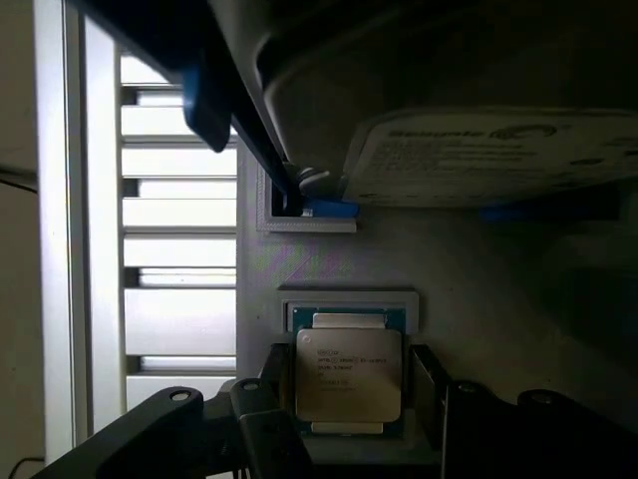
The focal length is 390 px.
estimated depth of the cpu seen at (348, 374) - 6 inches
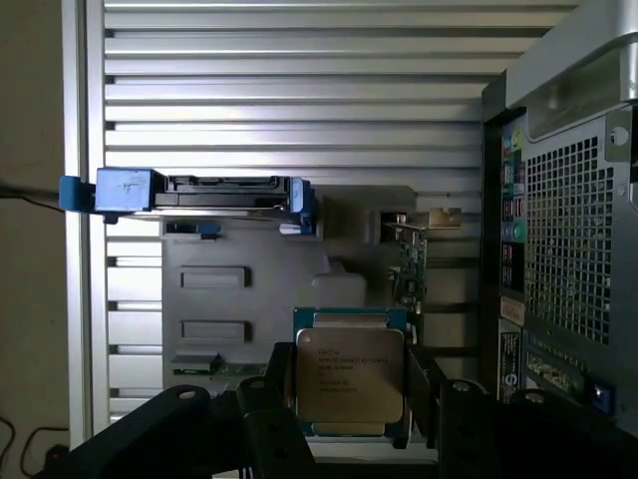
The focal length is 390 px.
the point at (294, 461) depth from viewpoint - 3 inches
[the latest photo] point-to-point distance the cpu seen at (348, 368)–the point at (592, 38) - 8 inches
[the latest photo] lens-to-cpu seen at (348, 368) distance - 5 inches
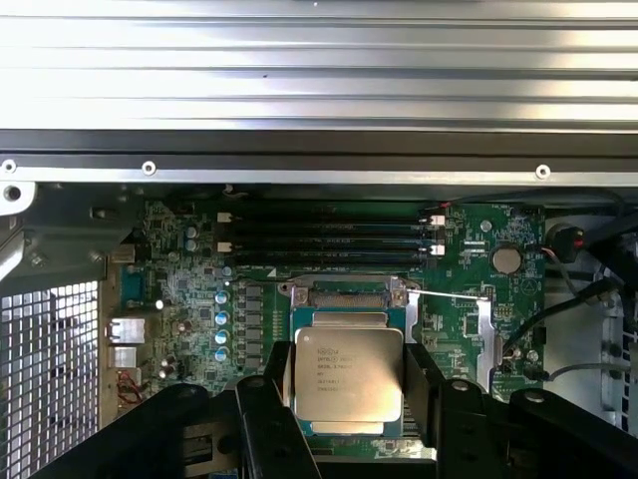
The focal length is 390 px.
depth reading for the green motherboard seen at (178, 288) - 11 inches
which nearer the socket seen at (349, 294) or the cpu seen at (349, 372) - The cpu
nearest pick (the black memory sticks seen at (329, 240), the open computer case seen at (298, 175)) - The open computer case
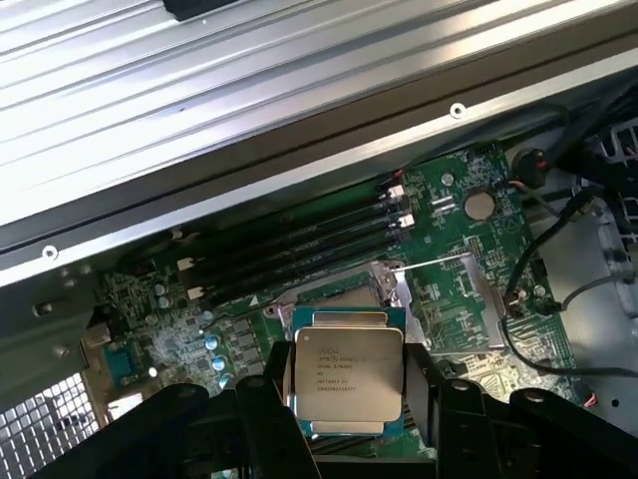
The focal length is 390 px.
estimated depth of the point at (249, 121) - 12 inches
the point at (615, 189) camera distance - 10 inches
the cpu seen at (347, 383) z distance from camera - 5 inches
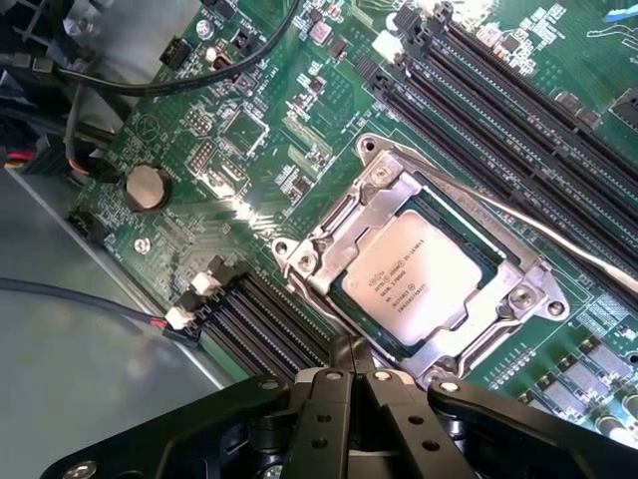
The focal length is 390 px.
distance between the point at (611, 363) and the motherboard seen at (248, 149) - 6 inches
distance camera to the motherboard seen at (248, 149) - 7 inches
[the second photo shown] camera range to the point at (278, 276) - 13 inches
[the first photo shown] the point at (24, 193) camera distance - 39 inches
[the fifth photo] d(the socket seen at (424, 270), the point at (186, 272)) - 4 inches
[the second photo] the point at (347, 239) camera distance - 13 inches
